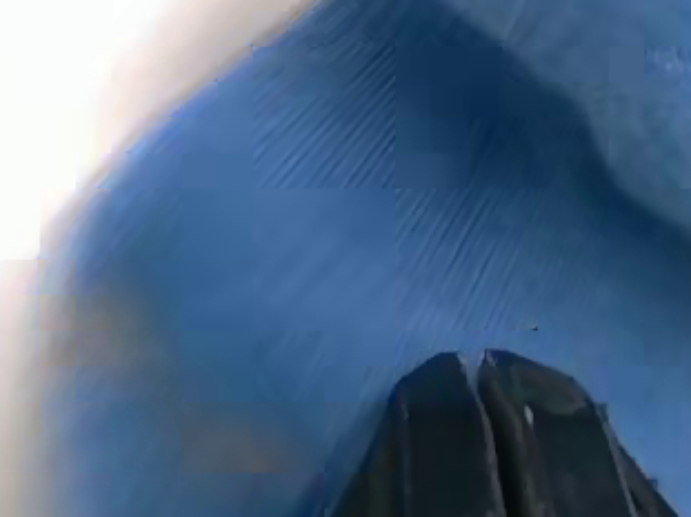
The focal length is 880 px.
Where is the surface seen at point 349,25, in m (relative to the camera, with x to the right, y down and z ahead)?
(0.001, -0.029, 0.112)

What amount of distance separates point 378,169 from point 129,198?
0.094 feet

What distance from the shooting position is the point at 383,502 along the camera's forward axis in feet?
0.219

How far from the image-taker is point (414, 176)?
0.342ft

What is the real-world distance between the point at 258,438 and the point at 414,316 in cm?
2.3

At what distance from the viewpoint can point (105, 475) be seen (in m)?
0.084

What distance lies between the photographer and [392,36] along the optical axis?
0.110 meters

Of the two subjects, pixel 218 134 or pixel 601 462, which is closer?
pixel 601 462

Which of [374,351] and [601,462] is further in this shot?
[374,351]

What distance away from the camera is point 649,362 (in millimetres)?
98

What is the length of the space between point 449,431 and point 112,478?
0.034m

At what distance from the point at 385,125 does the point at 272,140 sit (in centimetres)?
1.4

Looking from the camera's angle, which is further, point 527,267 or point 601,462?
point 527,267

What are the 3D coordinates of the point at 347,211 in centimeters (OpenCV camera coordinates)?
(0.0, -0.5, 10.2)

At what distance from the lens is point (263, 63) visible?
0.360 ft

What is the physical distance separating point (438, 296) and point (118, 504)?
4.1cm

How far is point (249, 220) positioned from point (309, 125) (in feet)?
0.048

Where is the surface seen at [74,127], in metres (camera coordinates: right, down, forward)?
(-0.033, -0.016, 0.111)

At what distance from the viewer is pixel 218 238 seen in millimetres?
96

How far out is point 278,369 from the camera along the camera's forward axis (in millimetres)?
92

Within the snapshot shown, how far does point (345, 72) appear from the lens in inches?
4.26
